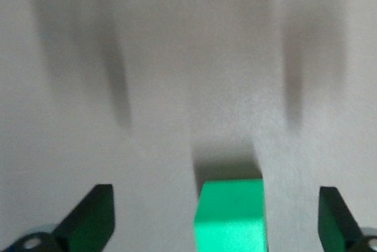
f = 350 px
1. which direction should the robot hand go, and how much, to face the green cube @ (232, 230) straight on
(Unit: millimeters)
7 mm right, 11 mm down
